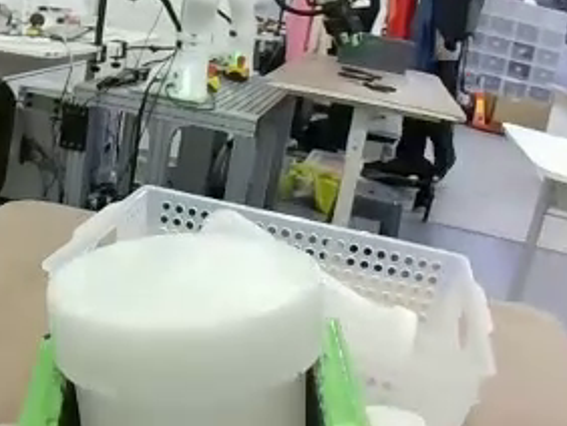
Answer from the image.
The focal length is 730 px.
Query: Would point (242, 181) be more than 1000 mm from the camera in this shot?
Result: yes
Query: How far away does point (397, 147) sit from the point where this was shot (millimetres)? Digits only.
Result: 4313
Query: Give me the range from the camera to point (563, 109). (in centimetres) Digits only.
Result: 480.6
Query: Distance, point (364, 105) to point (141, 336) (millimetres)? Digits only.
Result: 1945
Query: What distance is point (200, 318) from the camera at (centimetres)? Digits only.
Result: 11.3
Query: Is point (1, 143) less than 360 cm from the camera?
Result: yes
